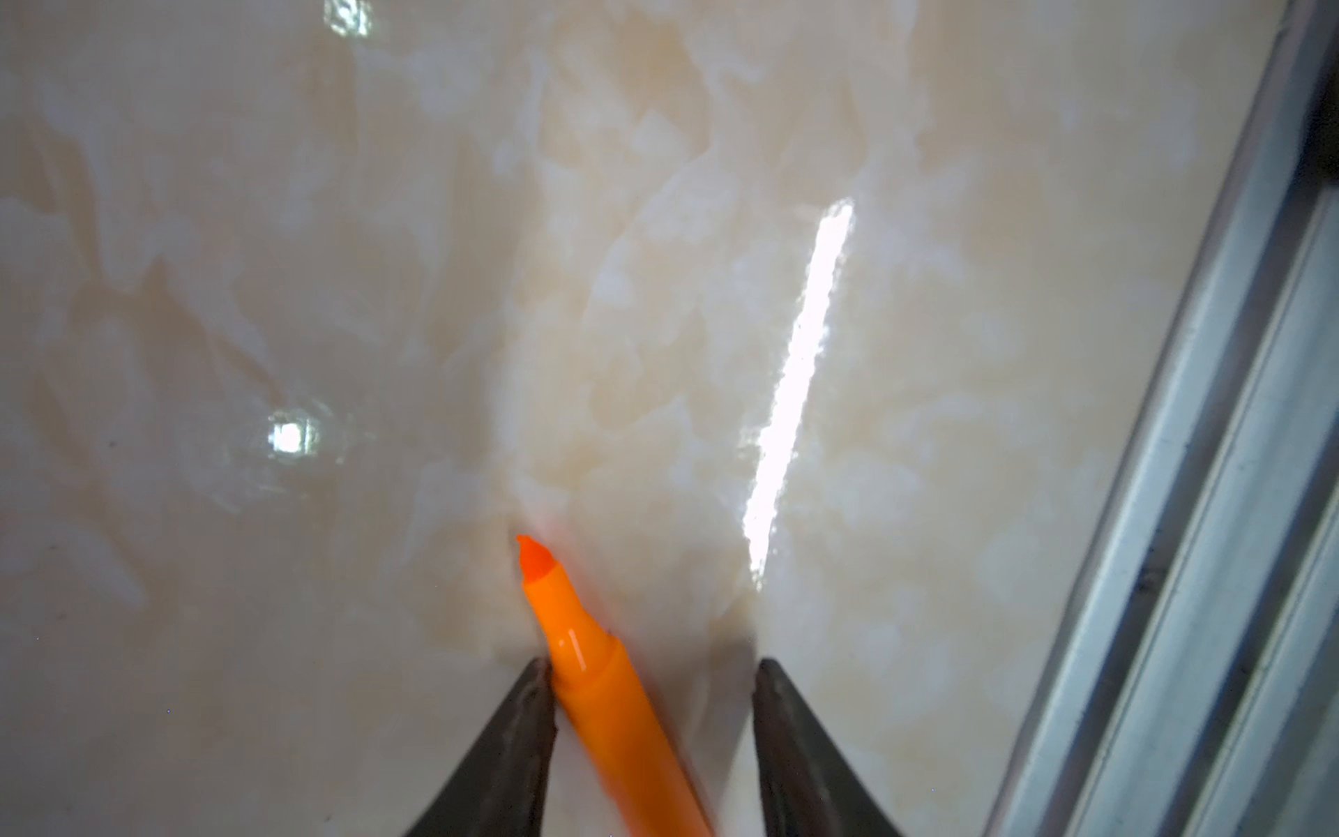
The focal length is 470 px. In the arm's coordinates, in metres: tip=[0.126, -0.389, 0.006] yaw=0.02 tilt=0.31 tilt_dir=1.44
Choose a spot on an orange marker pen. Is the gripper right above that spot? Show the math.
Orange marker pen: at (597, 687)
Going straight down, the gripper lands at: (647, 689)
Error right in the picture: about -0.010 m
Error up in the picture: about 0.004 m
Picture right, in the arm's axes = (cos(yaw), sin(yaw)) = (cos(0.02), sin(0.02)) = (1.000, 0.020)
Picture up, in the arm's axes = (-sin(yaw), cos(yaw)) = (-0.020, 1.000)
Move = error right * picture right + error up * picture up = -0.010 * (1.000, 0.020) + 0.004 * (-0.020, 1.000) = (-0.010, 0.004) m
Target = tip + move = (0.126, -0.389) + (-0.010, 0.004) = (0.116, -0.385) m
Length of the move = sqrt((-0.010)^2 + 0.004^2) = 0.011 m
Lined up (within 0.02 m)? 0.011 < 0.02, so yes
